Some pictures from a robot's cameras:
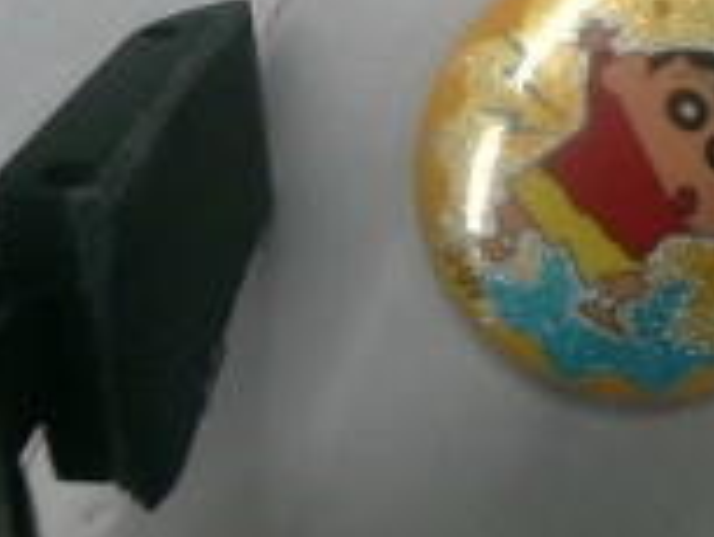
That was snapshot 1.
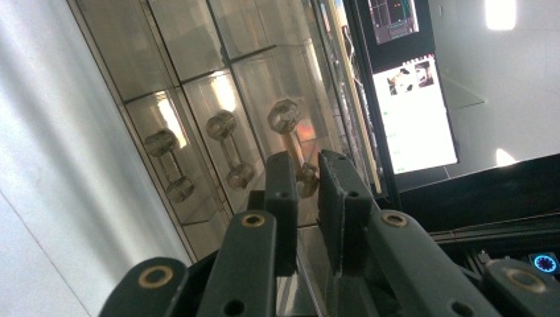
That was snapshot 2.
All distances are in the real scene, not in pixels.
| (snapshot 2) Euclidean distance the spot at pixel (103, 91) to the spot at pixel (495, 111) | 224.4 cm |
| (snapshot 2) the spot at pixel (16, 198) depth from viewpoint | 9.6 cm |
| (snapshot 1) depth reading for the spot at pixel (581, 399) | 10.3 cm |
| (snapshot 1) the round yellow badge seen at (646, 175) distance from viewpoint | 9.4 cm |
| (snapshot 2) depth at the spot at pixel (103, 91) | 13.6 cm |
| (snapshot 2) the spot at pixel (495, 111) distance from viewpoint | 181.6 cm |
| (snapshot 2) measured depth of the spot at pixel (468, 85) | 187.0 cm |
